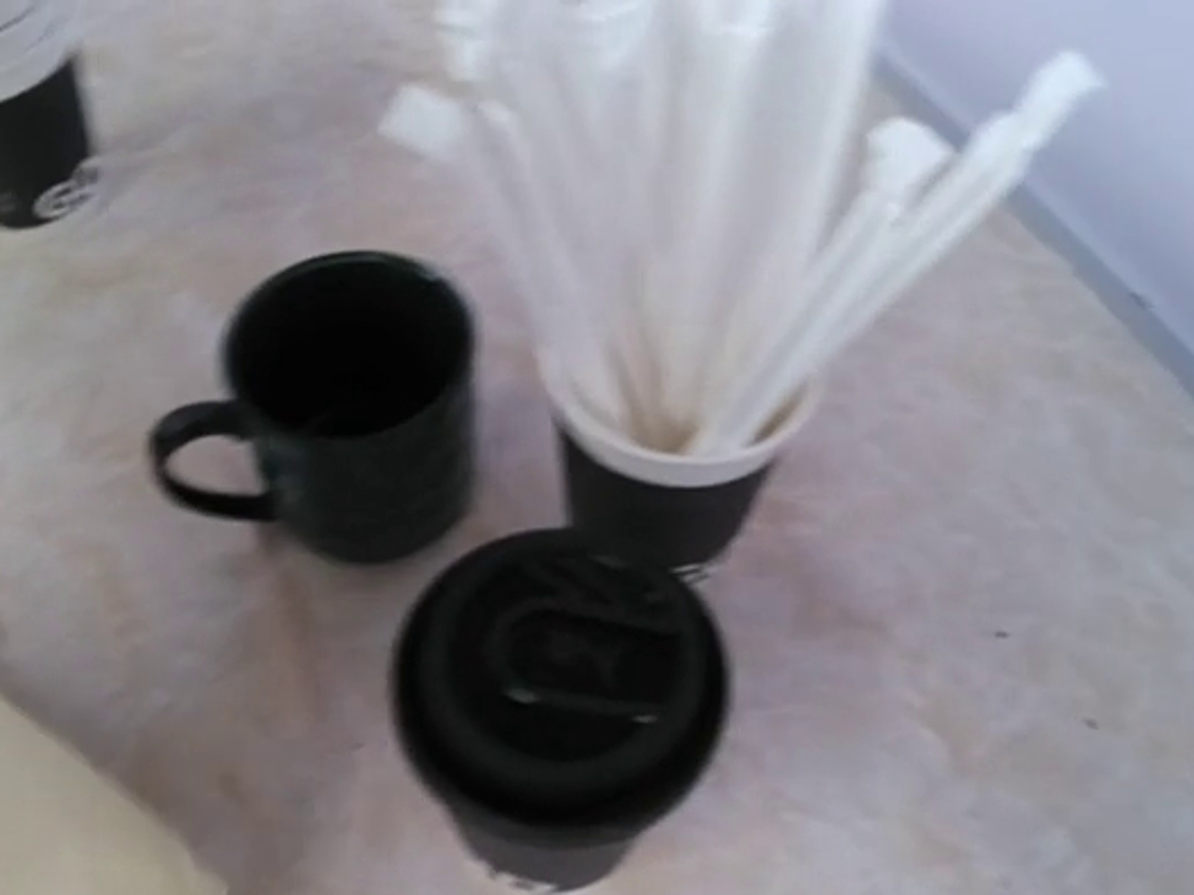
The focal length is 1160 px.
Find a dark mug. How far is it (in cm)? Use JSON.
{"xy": [347, 350], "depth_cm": 44.2}
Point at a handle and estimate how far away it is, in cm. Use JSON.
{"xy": [186, 424], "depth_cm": 38.8}
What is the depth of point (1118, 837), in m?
0.383
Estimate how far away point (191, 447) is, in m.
0.472
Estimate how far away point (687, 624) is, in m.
0.293
